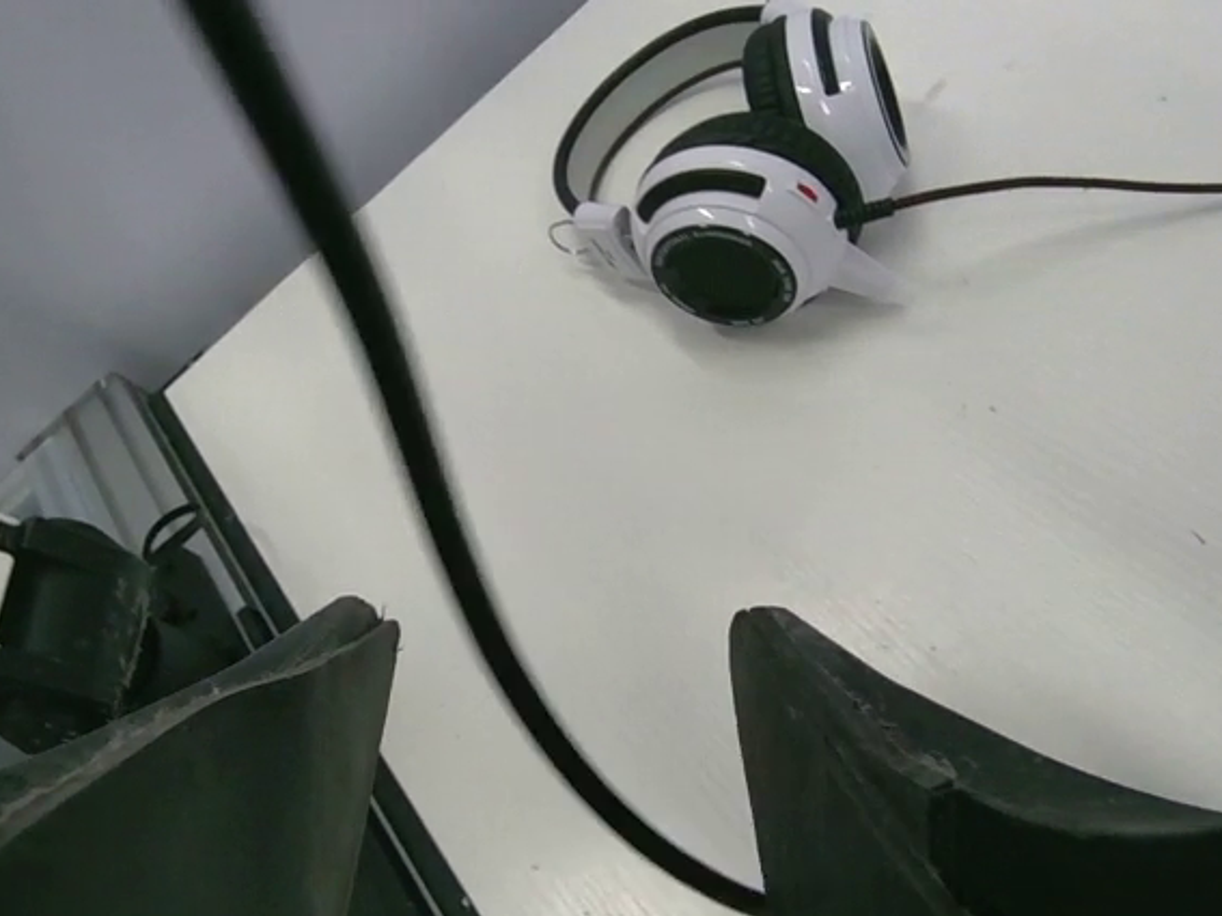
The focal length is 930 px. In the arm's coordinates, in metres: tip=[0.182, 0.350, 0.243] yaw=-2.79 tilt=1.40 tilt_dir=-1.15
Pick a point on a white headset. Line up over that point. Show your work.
White headset: pixel (729, 236)
Spot straight below the gripper: (819, 855)
Offset right in the image: about 0.007 m, ignoring height (the point only appears left of the landing spot because of the viewpoint)
Offset up in the image: about 0.233 m
Image right, in the arm's axes = (cos(yaw), sin(yaw)) = (cos(-2.79), sin(-2.79)) = (-0.939, -0.344)
Image up, in the arm's axes = (-sin(yaw), cos(yaw)) = (0.344, -0.939)
Move = offset right * image right + offset up * image up = 0.007 * (-0.939, -0.344) + 0.233 * (0.344, -0.939) = (0.074, -0.221) m
Goal = tip + move = (0.182, 0.350) + (0.074, -0.221) = (0.256, 0.129) m
Length of the move = sqrt(0.074^2 + (-0.221)^2) = 0.233 m
Lined up already (within 0.02 m)? 0.233 >= 0.02, so no
